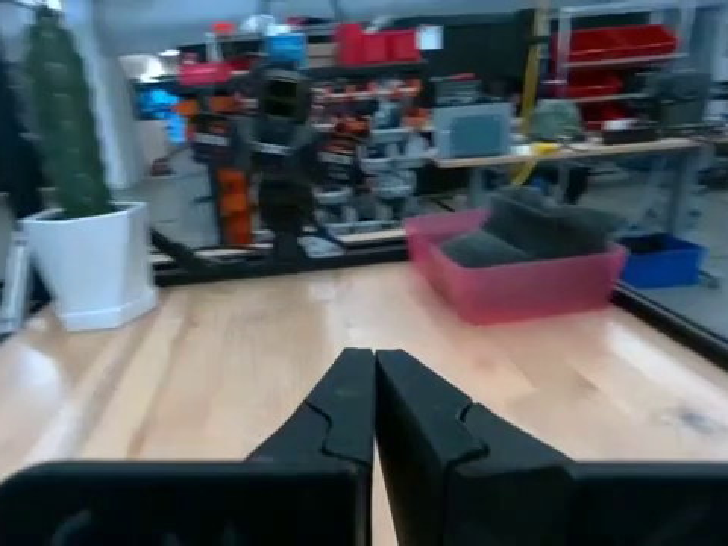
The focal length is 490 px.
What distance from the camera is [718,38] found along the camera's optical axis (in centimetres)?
424.2

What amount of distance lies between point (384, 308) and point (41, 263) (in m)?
0.409

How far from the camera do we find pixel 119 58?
4165 mm

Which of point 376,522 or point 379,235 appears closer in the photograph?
point 376,522

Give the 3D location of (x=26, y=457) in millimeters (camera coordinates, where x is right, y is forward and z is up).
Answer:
(-262, 361, -143)

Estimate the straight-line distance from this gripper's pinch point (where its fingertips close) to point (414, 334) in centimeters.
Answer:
43.3

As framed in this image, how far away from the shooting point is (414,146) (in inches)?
90.27

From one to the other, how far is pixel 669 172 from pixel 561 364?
314.0cm

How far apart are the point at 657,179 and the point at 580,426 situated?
3394 mm

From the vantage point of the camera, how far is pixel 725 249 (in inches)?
126.14

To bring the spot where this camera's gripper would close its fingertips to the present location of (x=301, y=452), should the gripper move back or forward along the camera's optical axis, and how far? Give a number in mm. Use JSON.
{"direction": "back", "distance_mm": 49}

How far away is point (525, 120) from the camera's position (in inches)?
104.44

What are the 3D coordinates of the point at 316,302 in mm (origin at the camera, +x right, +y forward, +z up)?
(-62, 633, -38)

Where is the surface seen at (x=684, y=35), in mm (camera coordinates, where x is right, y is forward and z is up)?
(2649, 4335, 1968)

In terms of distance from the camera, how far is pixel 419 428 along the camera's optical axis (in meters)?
0.072

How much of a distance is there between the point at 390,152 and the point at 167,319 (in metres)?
1.813

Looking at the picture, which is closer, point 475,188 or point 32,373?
point 32,373

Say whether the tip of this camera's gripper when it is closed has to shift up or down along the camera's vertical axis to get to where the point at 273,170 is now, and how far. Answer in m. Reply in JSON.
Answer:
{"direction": "up", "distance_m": 0.132}

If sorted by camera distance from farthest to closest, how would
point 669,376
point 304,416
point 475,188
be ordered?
point 475,188, point 669,376, point 304,416

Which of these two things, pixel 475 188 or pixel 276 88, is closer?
pixel 276 88

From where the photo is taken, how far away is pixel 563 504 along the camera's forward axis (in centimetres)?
3.9

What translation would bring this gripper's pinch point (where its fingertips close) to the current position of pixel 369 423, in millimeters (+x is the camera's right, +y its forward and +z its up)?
(-1, -40, -2)

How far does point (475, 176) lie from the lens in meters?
2.572

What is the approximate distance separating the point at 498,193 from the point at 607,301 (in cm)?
17.4

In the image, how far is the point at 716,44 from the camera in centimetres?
425.6

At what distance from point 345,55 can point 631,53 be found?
3.105m

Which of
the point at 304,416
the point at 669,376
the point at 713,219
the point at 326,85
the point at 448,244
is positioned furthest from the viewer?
the point at 713,219
